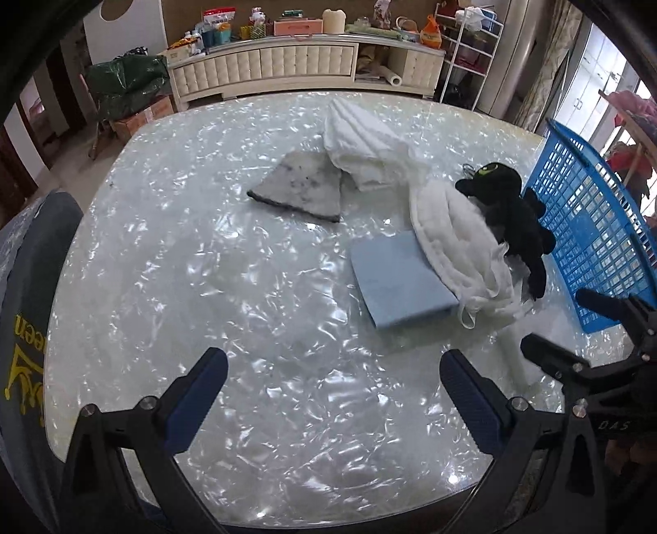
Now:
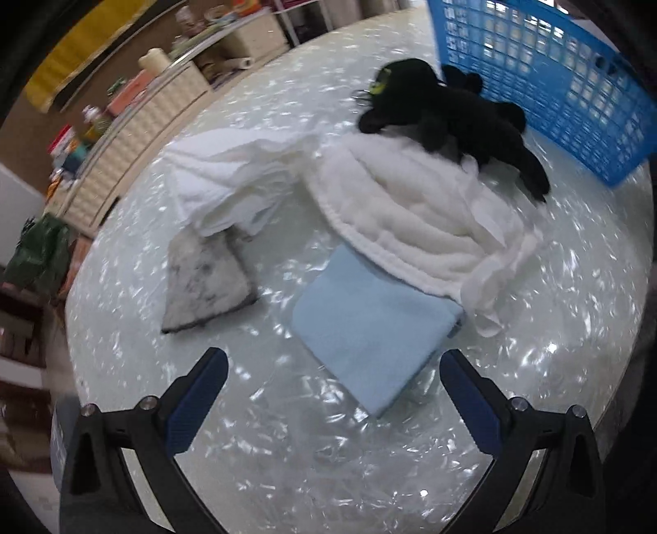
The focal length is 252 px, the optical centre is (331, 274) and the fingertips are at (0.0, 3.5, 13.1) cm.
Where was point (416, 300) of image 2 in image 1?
[435, 283]
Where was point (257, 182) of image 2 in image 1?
[388, 165]
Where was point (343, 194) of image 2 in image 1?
[427, 207]
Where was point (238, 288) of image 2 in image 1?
[331, 208]
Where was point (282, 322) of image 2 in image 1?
[343, 246]
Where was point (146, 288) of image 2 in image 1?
[245, 163]
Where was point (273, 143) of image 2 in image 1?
[413, 152]
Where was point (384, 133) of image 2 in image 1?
[468, 198]
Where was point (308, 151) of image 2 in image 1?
[422, 173]
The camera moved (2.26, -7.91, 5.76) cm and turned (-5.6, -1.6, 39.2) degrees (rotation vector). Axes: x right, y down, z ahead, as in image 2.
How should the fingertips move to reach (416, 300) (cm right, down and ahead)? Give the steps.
In image 1: (435, 283)
Lens distortion: small
Without the rotation = (435, 283) rotated by (5.6, 1.6, -39.2) degrees = (418, 188)
Disparity in y = 188 - 300 = -112 px
Pixels from centre = 188 - 274 = -86 px
Depth = (focal length * move down - pixels from centre * move ahead) / disparity = (252 * (-7.91) - (-86) * 5.76) / (-112) = (-1993.32 - (-495.36)) / (-112) = -1497.96 / (-112) = 13.4 cm
Right of the camera ~ 4.7 cm
Down from the camera ~ 1.4 cm
Offset = (right, down, depth) - fingertips = (4.7, 1.4, 13.4) - (0.0, 3.5, 13.1) = (4.7, -2.1, 0.3) cm
If I closed now, would that point be between the fingertips? no
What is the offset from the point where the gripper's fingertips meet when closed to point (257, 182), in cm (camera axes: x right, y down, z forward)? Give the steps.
In image 1: (388, 165)
Lens distortion: too large to triangulate
Estimated depth ~ 15.5 cm
Right of the camera ~ -4.9 cm
Down from the camera ~ -6.2 cm
Offset = (right, down, depth) - fingertips = (-4.9, -6.2, 15.5) - (0.0, 3.5, 13.1) = (-4.9, -9.7, 2.4) cm
If I closed now, would that point be between the fingertips? no
